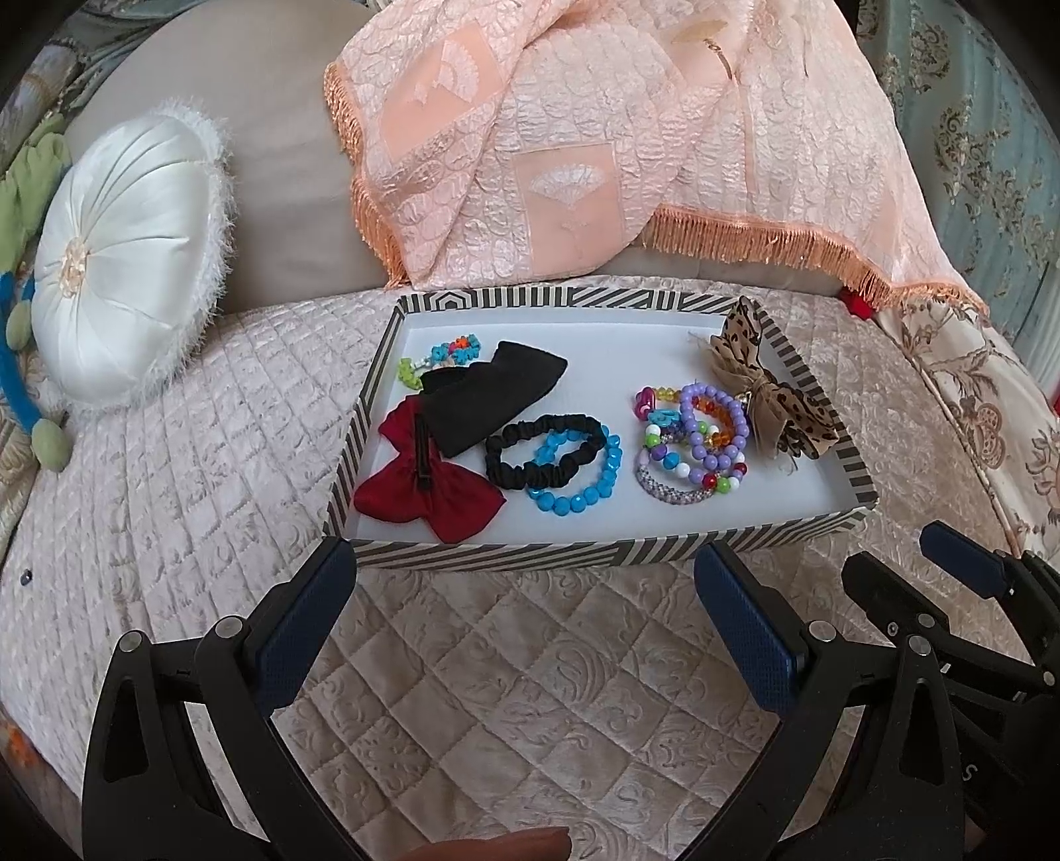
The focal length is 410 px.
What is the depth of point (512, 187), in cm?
35.6
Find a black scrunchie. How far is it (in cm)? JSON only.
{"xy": [535, 476], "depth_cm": 23.2}
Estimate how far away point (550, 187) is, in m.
0.349
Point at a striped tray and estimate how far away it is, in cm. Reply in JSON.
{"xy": [623, 339], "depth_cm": 33.1}
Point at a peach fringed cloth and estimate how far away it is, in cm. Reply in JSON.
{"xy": [517, 138], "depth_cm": 32.4}
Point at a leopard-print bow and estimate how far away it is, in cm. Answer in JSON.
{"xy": [789, 422], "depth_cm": 22.2}
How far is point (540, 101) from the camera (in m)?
0.301
